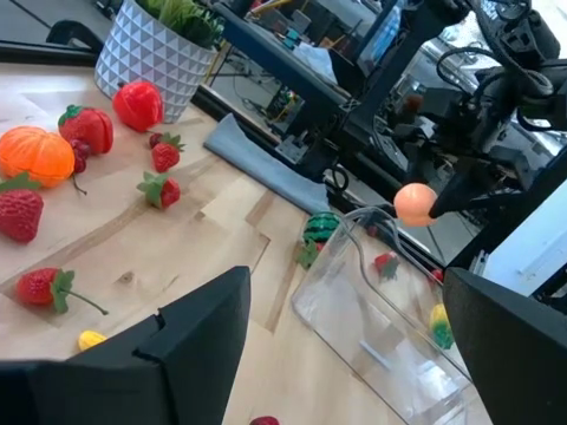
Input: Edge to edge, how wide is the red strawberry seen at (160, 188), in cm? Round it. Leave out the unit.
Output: 3
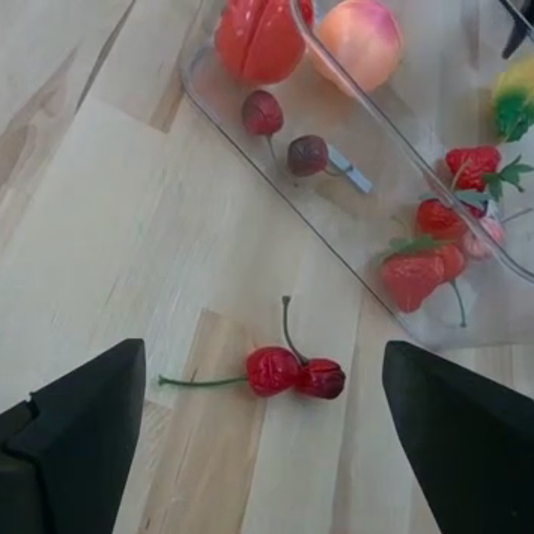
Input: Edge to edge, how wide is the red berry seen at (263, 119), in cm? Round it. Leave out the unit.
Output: 2
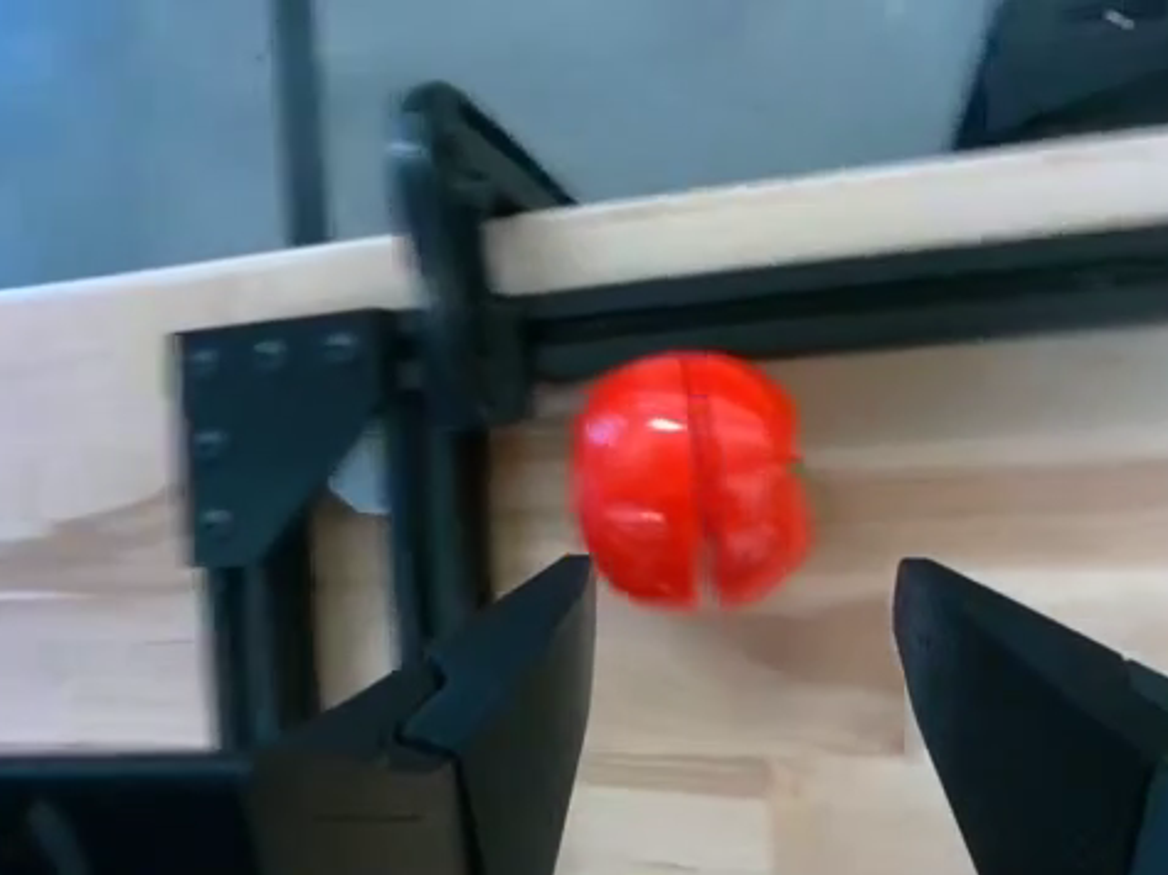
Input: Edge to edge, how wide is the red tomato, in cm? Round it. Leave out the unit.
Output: 4
